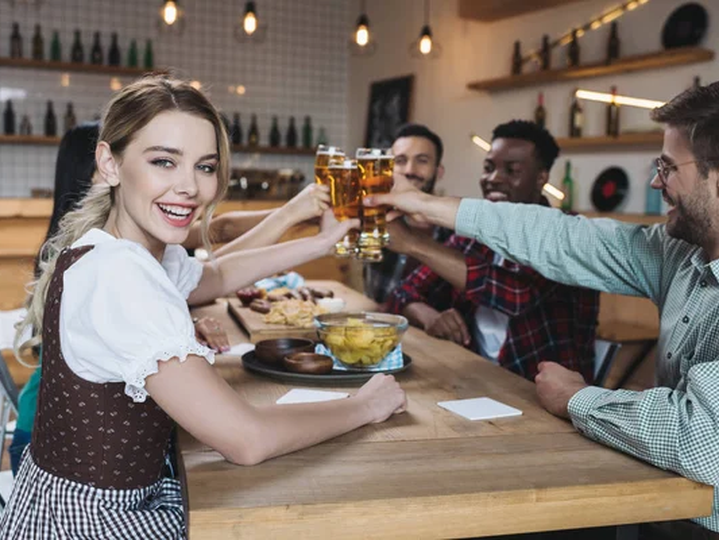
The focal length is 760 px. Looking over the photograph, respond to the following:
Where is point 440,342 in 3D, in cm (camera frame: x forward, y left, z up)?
(216, -23, -20)

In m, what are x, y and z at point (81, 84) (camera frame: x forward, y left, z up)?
(6.41, 2.36, 1.57)

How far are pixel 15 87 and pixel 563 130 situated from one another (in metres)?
4.43

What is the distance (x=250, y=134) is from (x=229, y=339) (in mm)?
5053

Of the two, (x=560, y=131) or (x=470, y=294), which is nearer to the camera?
(x=470, y=294)

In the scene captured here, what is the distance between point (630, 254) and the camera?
182 centimetres

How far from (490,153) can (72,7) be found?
4.84 metres

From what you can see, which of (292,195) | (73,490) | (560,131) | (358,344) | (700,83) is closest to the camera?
(73,490)

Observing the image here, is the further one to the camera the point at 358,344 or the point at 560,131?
the point at 560,131

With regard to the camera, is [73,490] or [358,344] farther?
[358,344]

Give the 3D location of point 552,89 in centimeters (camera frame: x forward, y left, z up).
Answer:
(461, -116, 109)

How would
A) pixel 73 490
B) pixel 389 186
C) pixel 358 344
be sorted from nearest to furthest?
pixel 73 490 → pixel 358 344 → pixel 389 186

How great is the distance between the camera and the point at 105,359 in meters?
1.18

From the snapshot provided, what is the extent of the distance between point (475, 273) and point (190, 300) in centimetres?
82

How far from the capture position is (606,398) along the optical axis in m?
1.31

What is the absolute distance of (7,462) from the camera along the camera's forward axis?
11.3 feet

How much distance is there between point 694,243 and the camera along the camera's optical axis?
153 centimetres

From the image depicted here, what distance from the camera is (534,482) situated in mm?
1101

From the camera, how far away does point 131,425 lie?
1266 mm

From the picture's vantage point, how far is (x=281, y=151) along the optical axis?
7008mm

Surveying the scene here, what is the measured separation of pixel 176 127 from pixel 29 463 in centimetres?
67

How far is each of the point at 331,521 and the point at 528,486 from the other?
0.29m

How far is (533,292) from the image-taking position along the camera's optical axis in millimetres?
2228
